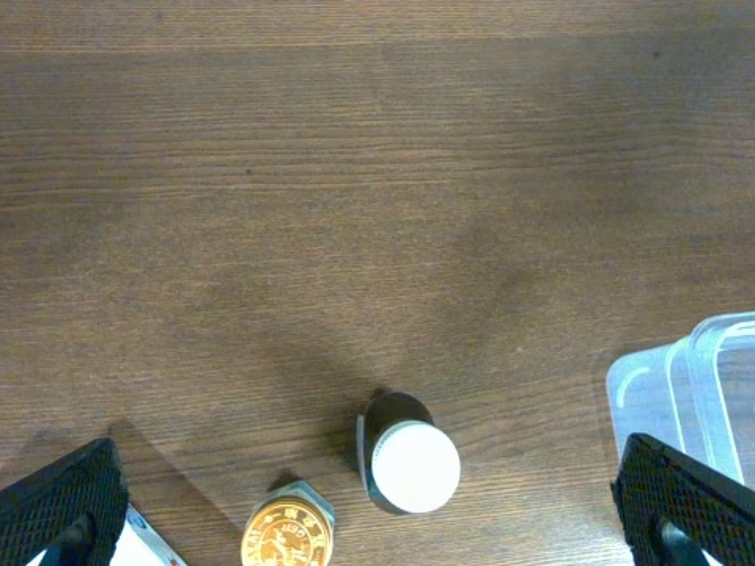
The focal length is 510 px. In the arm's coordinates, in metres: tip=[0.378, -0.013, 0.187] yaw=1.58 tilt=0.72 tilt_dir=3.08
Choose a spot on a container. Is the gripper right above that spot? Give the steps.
Container: pixel (754, 393)
Going straight down, the gripper lands at: (351, 435)
Error right in the image ≈ 0.243 m
Error up in the image ≈ 0.024 m
Image right, in the arm's axes = (cos(yaw), sin(yaw)) = (cos(1.58), sin(1.58)) = (-0.009, 1.000)
Image up, in the arm's axes = (-sin(yaw), cos(yaw)) = (-1.000, -0.009)
Move = error right * image right + error up * image up = 0.243 * (-0.009, 1.000) + 0.024 * (-1.000, -0.009) = (-0.026, 0.243) m
Target = tip + move = (0.378, -0.013) + (-0.026, 0.243) = (0.352, 0.230) m
Length of the move = sqrt((-0.026)^2 + 0.243^2) = 0.244 m
Lined up (within 0.02 m)? 0.244 >= 0.02, so no
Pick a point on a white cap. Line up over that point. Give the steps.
White cap: pixel (414, 458)
Going straight down, the gripper lands at: (351, 435)
Error right in the image ≈ 0.020 m
Error up in the image ≈ -0.005 m
Image right, in the arm's axes = (cos(yaw), sin(yaw)) = (cos(1.58), sin(1.58)) = (-0.009, 1.000)
Image up, in the arm's axes = (-sin(yaw), cos(yaw)) = (-1.000, -0.009)
Move = error right * image right + error up * image up = 0.020 * (-0.009, 1.000) + (-0.005) * (-1.000, -0.009) = (0.005, 0.020) m
Target = tip + move = (0.378, -0.013) + (0.005, 0.020) = (0.383, 0.007) m
Length of the move = sqrt(0.005^2 + 0.020^2) = 0.021 m
Lined up already (within 0.02 m)? 0.021 >= 0.02, so no
